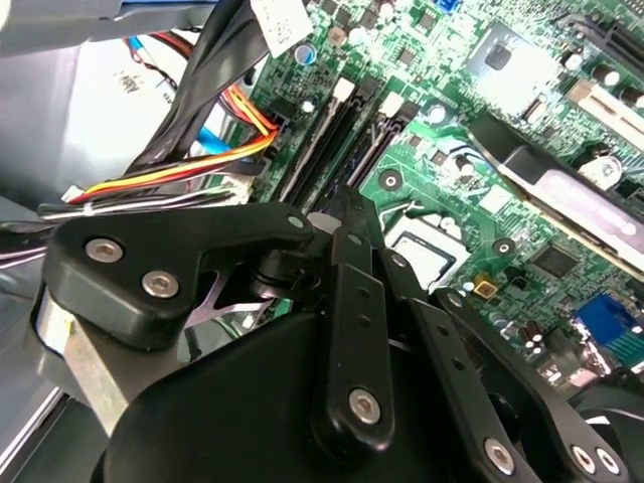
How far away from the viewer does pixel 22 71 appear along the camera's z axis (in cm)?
20.8

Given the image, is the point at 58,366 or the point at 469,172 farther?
the point at 469,172

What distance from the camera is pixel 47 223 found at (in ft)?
0.534

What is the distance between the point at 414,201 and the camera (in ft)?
0.679

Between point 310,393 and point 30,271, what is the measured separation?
185 mm

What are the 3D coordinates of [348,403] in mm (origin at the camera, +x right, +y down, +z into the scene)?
(4, 26, 64)

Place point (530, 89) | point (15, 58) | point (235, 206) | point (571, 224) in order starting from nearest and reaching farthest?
1. point (235, 206)
2. point (571, 224)
3. point (530, 89)
4. point (15, 58)

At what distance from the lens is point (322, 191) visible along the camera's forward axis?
206 millimetres

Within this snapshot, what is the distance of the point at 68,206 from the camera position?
160 millimetres

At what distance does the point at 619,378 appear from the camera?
18.6 centimetres

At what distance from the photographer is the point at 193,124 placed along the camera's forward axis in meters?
0.149

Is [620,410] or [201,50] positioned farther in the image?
[620,410]

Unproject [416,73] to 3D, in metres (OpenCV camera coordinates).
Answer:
(0.042, -0.073, 0.176)

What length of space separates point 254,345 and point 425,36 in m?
0.152

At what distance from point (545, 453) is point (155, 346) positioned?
83 mm

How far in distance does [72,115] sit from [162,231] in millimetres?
179

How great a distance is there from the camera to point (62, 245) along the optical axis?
2.81 inches

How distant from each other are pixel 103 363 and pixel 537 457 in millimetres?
89

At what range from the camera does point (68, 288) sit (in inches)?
2.76

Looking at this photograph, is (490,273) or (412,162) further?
(490,273)

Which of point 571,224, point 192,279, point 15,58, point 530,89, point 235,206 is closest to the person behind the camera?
point 192,279

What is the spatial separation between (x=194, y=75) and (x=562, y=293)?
0.742 ft

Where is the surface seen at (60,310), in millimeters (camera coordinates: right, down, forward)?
(-48, 13, 73)
